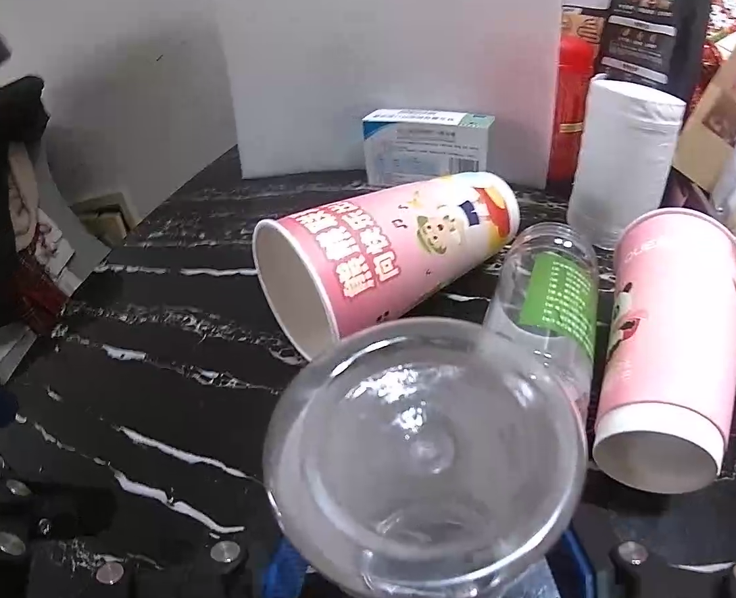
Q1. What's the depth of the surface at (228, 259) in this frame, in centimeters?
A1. 35 cm

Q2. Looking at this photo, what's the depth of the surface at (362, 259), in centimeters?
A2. 20 cm

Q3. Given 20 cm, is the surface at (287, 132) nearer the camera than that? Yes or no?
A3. no

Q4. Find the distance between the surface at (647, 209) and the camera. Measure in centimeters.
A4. 27 cm

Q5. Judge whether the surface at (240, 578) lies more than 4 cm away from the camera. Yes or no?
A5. yes

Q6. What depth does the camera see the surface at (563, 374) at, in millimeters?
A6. 155 mm

